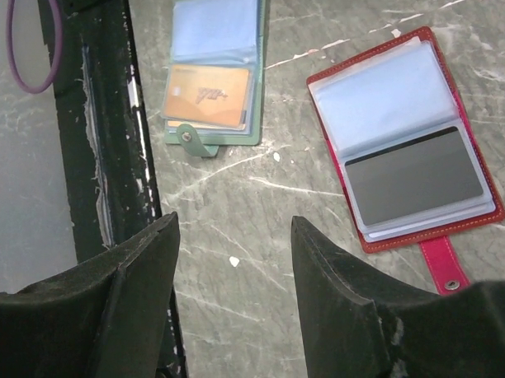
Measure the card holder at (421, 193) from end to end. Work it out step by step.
Actual span ≈ 15.6 cm
Opposite edges: (363, 52), (437, 236)
Apparent span = √((437 - 363)² + (236 - 52)²) = 198 px
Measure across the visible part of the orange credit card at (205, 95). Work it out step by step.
Actual span ≈ 5.5 cm
Opposite edges: (202, 122), (210, 66)
Apparent span = √((210 - 202)² + (122 - 66)²) = 57 px
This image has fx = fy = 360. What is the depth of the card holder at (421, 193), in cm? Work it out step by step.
Depth = focal length · actual span / apparent span = 360 · 15.6 / 198 = 28.4 cm
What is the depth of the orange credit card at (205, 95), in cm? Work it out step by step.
Depth = focal length · actual span / apparent span = 360 · 5.5 / 57 = 34.7 cm
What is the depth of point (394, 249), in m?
0.287
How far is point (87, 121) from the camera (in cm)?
41.0
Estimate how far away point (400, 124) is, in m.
0.275
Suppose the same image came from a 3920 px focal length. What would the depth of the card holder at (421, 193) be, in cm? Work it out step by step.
Depth = focal length · actual span / apparent span = 3920 · 15.6 / 198 = 308.8 cm
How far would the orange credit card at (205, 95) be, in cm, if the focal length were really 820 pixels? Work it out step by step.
Depth = focal length · actual span / apparent span = 820 · 5.5 / 57 = 79.1 cm
